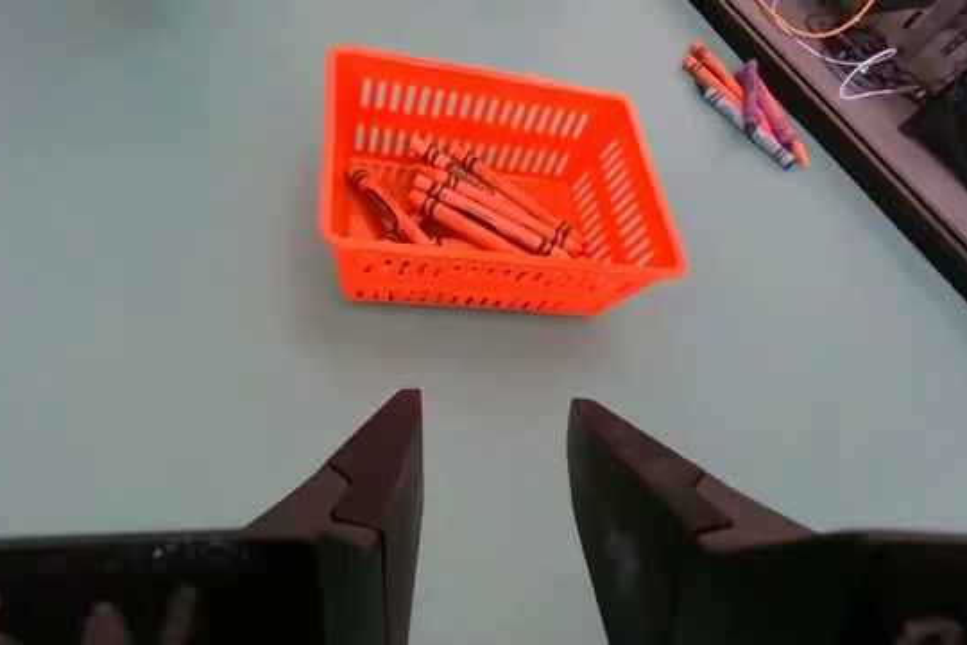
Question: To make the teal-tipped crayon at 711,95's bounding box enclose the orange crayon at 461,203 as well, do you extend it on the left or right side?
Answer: Left

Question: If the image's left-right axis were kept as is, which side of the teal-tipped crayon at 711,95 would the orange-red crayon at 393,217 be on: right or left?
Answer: Left

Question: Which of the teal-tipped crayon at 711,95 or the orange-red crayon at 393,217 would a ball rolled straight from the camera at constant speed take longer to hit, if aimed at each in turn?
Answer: The teal-tipped crayon

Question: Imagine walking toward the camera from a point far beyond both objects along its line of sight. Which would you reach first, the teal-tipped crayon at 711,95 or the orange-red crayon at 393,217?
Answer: The teal-tipped crayon

